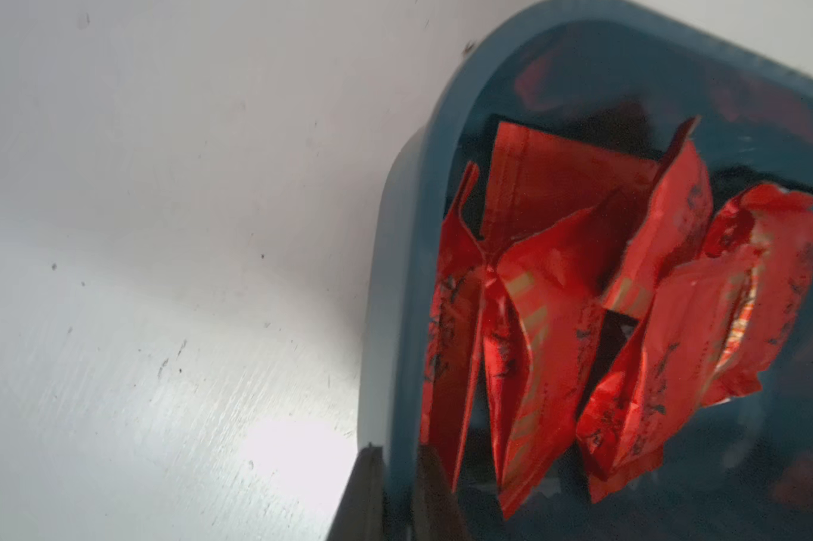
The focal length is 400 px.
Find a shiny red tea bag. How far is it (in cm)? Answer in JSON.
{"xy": [766, 217], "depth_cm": 16.9}
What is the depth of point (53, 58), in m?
0.17
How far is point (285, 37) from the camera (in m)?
0.18
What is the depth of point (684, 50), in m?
0.11
